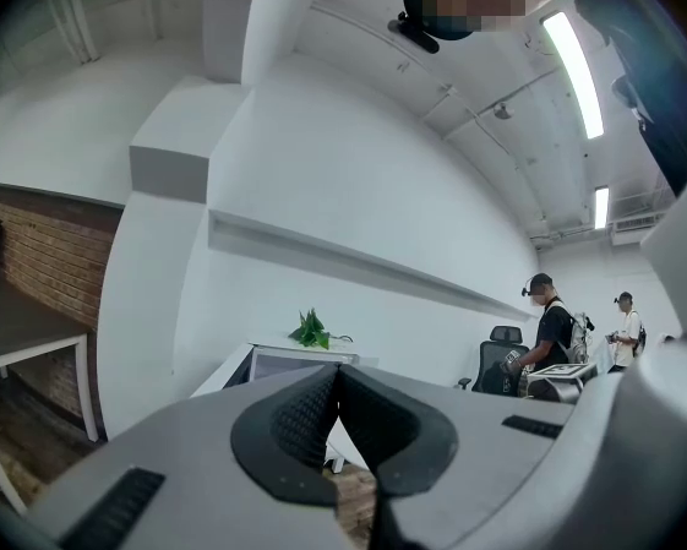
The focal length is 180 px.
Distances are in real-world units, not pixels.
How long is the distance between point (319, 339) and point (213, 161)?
0.81m

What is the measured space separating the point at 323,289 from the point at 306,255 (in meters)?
0.22

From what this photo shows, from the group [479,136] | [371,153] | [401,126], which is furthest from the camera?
[479,136]

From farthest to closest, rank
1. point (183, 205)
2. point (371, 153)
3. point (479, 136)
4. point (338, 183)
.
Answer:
1. point (479, 136)
2. point (371, 153)
3. point (338, 183)
4. point (183, 205)

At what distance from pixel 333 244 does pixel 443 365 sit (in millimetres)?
1454

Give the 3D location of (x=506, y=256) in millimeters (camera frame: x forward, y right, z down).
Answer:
(1990, 2151, -248)

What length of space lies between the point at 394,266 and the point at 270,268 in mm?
759

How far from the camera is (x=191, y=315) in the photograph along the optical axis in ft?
2.31

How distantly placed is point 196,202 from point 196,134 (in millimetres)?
291

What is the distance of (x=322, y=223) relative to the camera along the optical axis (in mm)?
912

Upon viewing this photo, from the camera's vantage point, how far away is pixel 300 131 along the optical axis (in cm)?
91.3

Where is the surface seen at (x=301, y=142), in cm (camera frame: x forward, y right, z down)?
(90.7, -23.2, -75.5)

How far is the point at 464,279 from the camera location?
1431 millimetres

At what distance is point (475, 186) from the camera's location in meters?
1.80

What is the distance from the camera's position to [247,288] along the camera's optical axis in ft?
2.86

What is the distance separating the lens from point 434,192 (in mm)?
1371

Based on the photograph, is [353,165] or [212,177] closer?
[212,177]

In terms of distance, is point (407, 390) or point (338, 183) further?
point (338, 183)

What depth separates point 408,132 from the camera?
1.37 meters

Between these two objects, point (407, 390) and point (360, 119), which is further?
point (360, 119)

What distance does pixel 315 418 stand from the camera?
80mm

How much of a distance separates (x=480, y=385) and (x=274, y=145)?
100.95 inches

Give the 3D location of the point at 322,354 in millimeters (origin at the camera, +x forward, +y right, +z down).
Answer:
(542, -64, 247)
